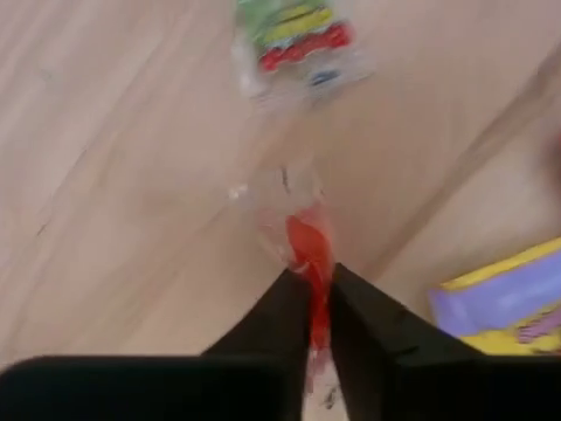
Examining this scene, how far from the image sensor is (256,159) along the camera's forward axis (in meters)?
0.117

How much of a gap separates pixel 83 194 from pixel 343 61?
3.54 inches

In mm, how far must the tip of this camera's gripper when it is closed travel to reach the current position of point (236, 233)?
29

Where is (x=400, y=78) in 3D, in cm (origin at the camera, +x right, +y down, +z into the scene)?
(3.6, -3.9, 11.3)

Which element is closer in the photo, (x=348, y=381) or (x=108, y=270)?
(x=348, y=381)

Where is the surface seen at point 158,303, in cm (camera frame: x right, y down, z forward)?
(-4.0, 3.1, 12.4)

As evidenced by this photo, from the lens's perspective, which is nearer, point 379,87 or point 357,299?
point 357,299

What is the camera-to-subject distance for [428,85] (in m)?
0.113

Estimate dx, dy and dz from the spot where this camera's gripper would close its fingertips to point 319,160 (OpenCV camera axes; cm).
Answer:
(0.2, -3.5, 0.7)

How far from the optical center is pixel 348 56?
0.365 feet

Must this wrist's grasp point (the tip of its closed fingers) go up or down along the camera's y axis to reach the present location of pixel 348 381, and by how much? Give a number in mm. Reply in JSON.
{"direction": "down", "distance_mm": 17}

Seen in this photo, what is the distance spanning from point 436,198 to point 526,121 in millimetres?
35

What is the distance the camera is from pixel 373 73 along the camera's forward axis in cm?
11.2

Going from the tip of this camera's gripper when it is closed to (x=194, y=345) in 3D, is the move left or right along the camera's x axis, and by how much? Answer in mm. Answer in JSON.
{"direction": "left", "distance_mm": 38}

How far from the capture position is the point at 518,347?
0.114 metres

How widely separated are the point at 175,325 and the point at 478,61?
4.92 inches

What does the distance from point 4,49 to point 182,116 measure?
0.057 metres

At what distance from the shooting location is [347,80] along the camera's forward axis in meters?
0.112

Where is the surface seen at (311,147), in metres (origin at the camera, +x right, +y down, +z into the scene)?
(0.009, -0.019, 0.116)

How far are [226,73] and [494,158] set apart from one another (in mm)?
85

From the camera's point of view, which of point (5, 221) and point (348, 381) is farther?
point (5, 221)

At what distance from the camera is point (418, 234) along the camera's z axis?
0.392 ft

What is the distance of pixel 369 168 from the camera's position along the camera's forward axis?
11.7cm

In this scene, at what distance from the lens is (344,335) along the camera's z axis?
0.083 m
